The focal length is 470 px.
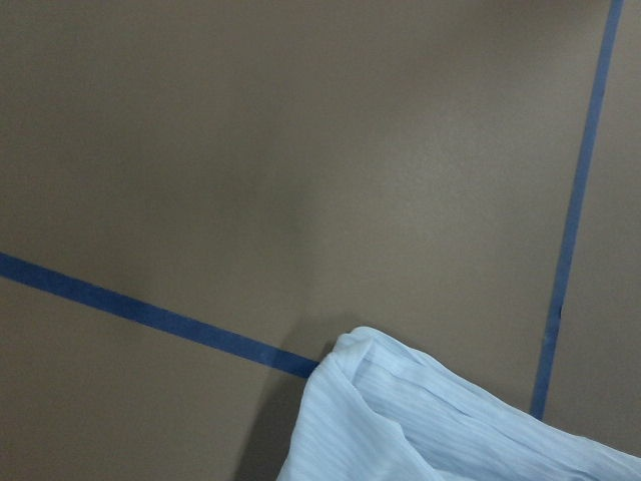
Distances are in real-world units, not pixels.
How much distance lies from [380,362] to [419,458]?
0.05 metres

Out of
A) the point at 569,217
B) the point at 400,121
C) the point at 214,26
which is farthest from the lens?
the point at 569,217

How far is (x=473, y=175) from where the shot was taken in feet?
0.93

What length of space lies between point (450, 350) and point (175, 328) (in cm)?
14.9

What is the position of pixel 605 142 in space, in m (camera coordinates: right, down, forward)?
(0.194, -0.069, 0.317)

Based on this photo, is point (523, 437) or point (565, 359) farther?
point (565, 359)

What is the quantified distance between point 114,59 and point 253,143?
0.266 feet

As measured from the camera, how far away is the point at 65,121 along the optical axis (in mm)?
227

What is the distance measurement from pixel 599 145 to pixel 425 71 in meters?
0.13

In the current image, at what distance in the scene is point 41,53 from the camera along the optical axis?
0.23m

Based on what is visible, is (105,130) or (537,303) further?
(537,303)

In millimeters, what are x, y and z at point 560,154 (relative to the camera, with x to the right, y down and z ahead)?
(157, -58, 305)

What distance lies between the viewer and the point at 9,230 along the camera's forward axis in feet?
0.70

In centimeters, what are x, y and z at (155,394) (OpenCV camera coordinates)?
(-7.8, 7.1, 22.0)

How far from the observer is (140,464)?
0.21m

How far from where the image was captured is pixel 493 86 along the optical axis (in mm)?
298

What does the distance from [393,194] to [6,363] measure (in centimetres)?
20.8

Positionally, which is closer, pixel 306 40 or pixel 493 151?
pixel 306 40

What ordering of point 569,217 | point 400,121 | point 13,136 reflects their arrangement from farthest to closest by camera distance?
point 569,217
point 400,121
point 13,136

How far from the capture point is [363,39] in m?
0.28

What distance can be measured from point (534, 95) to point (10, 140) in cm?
30.4

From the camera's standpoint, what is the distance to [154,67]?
0.24 m

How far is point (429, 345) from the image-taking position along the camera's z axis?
0.26 metres
